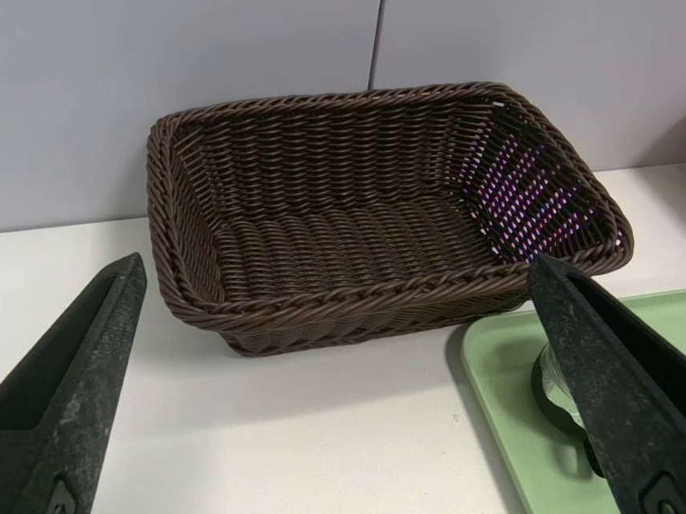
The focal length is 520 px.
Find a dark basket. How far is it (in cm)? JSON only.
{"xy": [343, 294], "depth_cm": 28.5}
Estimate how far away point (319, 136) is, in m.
0.408
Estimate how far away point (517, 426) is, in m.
0.338
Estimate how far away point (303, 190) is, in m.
0.441
